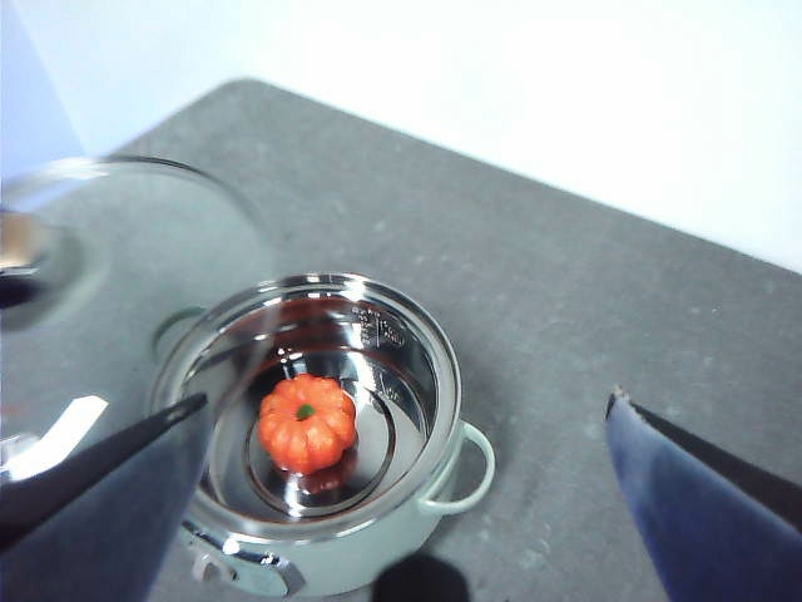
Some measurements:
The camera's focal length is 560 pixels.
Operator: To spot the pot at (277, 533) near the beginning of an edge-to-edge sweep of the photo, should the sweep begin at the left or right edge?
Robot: Left
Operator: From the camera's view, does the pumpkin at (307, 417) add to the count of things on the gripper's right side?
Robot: No
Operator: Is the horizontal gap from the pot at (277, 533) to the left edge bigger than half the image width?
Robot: No
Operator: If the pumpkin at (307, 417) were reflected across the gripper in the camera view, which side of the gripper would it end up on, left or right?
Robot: Right
